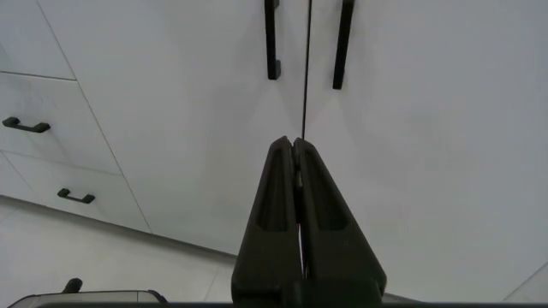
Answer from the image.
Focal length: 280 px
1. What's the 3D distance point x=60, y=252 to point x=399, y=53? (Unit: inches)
~38.9 inches
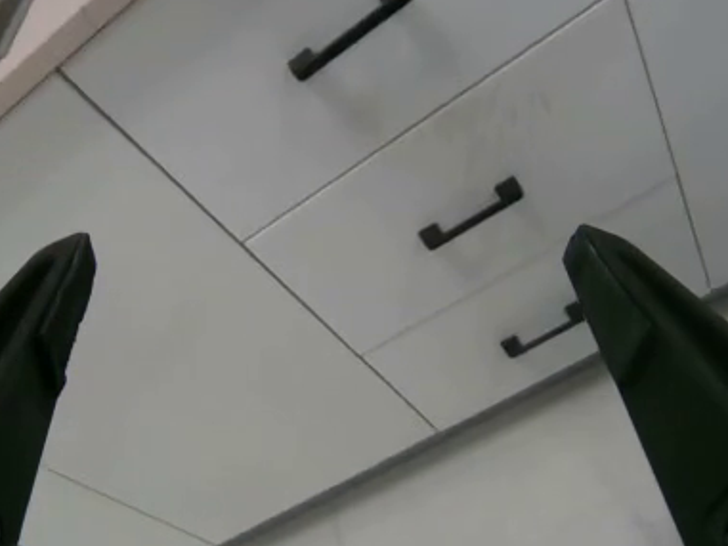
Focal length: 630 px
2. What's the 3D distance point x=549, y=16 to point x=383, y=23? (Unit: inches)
~5.1 inches
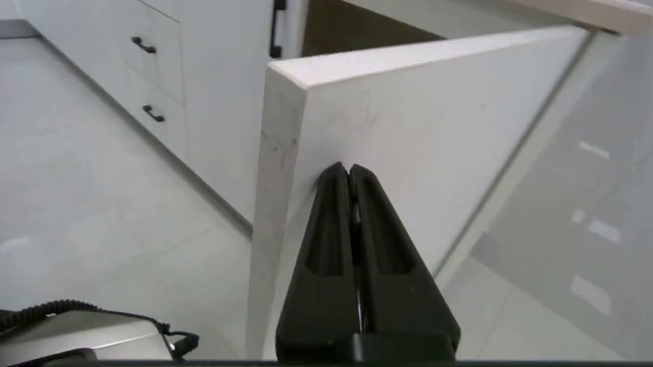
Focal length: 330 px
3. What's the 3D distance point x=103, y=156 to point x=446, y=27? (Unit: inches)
~48.0 inches
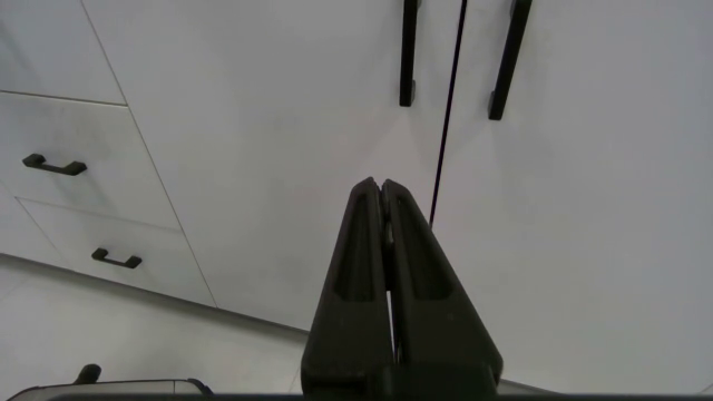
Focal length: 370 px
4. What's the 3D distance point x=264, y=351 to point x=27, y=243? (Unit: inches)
~22.3 inches
